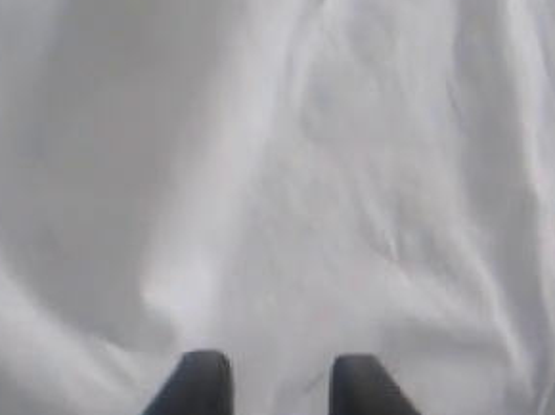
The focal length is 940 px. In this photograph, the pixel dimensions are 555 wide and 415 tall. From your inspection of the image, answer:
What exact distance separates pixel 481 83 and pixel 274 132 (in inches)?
3.71

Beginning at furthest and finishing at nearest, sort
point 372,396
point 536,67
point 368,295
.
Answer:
1. point 536,67
2. point 368,295
3. point 372,396

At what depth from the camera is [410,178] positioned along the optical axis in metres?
0.290

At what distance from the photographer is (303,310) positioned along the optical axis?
0.847 ft

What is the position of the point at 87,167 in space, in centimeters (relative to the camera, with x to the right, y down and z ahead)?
(-4.4, -0.9, 22.1)

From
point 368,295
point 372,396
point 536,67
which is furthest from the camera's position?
point 536,67

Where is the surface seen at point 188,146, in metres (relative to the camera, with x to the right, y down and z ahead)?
(-0.022, -0.015, 0.238)

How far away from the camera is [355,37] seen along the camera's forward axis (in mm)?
277

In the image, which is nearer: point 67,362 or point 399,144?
point 67,362

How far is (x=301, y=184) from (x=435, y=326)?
71mm

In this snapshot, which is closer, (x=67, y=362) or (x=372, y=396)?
(x=372, y=396)

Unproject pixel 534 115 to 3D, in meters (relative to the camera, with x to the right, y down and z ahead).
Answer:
(0.092, -0.033, 0.335)

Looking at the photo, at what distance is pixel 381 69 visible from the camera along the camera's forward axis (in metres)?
0.284

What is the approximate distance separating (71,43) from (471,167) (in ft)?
0.479

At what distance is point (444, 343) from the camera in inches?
11.73

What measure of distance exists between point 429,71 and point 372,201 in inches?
1.98

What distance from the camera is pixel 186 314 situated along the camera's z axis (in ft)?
0.770

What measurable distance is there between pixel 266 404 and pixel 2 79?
108 mm

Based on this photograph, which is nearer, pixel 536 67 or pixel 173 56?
pixel 173 56

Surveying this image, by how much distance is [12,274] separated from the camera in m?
0.208

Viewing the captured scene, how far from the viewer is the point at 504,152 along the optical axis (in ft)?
1.059

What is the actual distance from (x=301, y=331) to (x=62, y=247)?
74mm

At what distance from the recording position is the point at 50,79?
0.709ft
